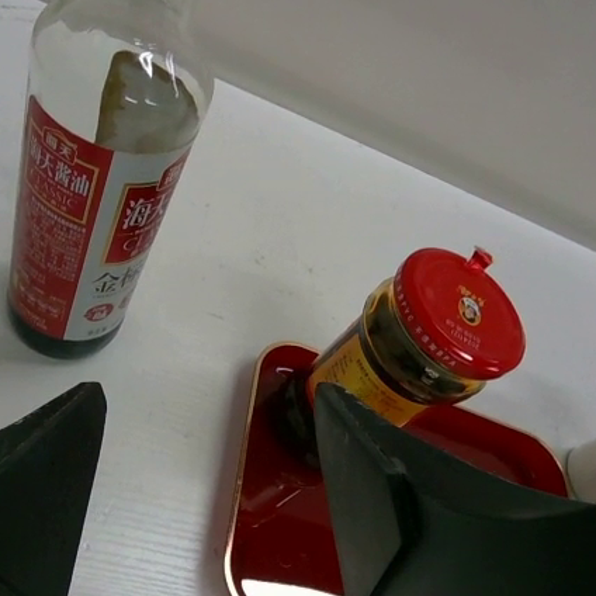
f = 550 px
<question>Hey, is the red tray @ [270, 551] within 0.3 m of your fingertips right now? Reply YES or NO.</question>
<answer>YES</answer>
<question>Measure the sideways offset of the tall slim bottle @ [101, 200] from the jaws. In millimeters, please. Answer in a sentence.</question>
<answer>The arm's lateral step to align the jaws with the tall slim bottle @ [101, 200] is 41 mm to the left.</answer>
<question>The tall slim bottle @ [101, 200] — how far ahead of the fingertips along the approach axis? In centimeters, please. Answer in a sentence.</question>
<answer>Only counting the approach direction, the tall slim bottle @ [101, 200] is forward of the fingertip plane by 8.5 cm.</answer>
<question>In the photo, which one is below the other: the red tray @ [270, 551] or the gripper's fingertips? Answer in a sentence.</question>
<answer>In the photo, the red tray @ [270, 551] is below the gripper's fingertips.</answer>
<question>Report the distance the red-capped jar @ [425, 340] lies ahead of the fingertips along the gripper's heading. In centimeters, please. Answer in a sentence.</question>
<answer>The remaining forward travel before the fingers are even with the red-capped jar @ [425, 340] is 5.7 cm.</answer>
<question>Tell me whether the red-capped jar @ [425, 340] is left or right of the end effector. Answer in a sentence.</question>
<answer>With respect to the fingers, the red-capped jar @ [425, 340] is located on the right.</answer>
